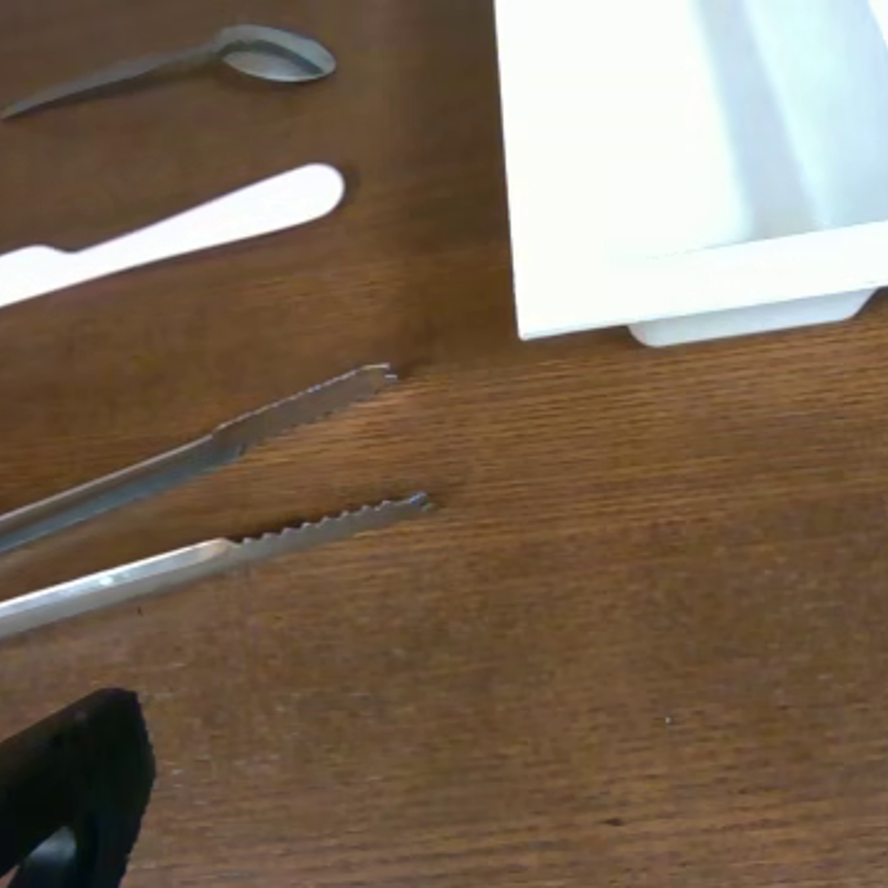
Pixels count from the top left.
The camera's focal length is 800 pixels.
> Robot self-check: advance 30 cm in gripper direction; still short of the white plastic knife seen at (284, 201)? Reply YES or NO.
NO
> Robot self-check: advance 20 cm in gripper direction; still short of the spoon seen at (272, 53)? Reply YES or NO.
YES
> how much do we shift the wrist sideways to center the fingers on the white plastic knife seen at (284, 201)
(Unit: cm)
I'd say 7.9 cm left.
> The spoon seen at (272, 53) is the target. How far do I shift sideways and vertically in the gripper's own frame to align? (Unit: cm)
Move 9.4 cm left and 7.3 cm up.
